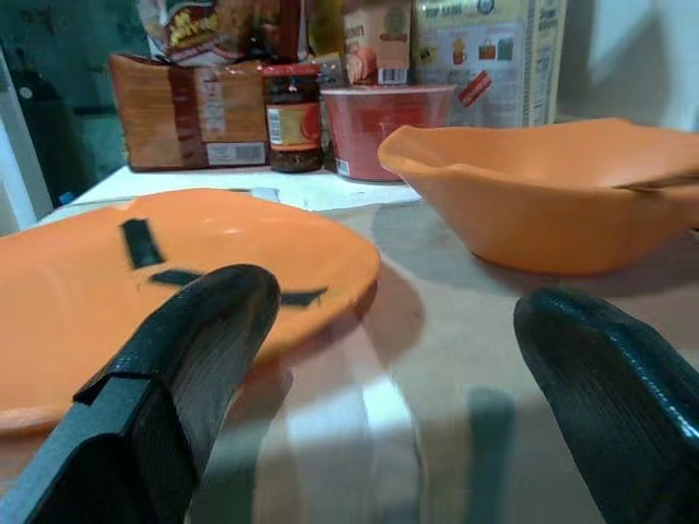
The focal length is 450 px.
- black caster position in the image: not in frame
